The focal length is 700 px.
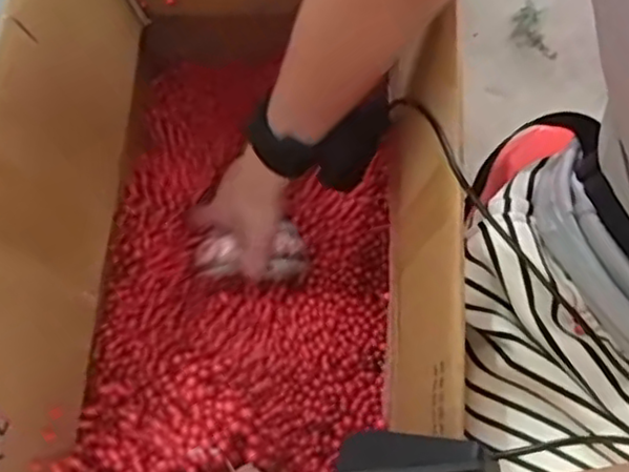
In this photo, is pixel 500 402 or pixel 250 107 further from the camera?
pixel 250 107

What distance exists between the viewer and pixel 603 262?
36.3cm

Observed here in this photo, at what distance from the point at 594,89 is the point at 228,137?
73.9cm

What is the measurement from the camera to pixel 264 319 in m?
0.580

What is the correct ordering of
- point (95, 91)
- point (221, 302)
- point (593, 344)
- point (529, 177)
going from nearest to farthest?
point (593, 344)
point (529, 177)
point (95, 91)
point (221, 302)

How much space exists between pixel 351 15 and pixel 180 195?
25.6cm

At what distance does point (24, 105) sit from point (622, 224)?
346 mm

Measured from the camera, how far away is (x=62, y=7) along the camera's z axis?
0.476 metres

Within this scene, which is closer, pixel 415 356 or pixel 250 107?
pixel 415 356

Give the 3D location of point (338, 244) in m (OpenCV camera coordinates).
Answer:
(0.023, 0.008, 0.592)

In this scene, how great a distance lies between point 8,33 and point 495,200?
29.5cm

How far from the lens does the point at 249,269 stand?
57.1 centimetres

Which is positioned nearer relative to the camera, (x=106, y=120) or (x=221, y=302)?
(x=106, y=120)

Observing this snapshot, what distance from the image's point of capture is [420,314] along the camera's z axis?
393mm

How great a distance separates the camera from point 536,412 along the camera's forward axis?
14.91 inches

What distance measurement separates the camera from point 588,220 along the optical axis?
1.214 ft

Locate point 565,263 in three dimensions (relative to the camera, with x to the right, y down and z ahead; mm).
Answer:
(143, 16, 383)

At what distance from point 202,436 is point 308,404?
108mm

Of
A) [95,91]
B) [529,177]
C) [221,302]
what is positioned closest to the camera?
[529,177]

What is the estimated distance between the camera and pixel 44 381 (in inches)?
16.97

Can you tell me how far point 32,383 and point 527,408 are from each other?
28.7 cm

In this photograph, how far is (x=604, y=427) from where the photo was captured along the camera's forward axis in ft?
1.182

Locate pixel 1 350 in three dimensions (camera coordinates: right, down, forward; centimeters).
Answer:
(-16.9, 6.4, 40.3)
